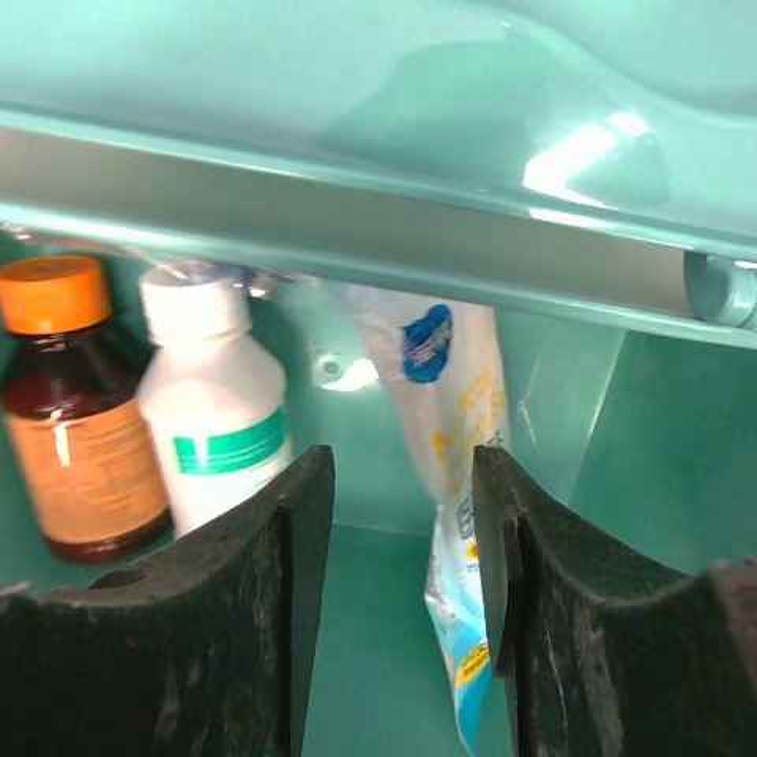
With the camera's leftward direction counted as positive, is the sideways correction the gripper needs to line up with the lid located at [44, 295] positive or negative?
(a) negative (b) positive
b
In standard image coordinates, is the x value of the lid less than half the image width?
(a) yes (b) no
a
If you push the brown bottle located at [67, 387] sideways from its right side, as seen from the camera, does it move toward the gripper or away from the gripper?
(a) away from the gripper (b) toward the gripper
a
Where should a text box go to avoid covering the brown bottle located at [67, 387], left or right?
(a) right (b) left
a
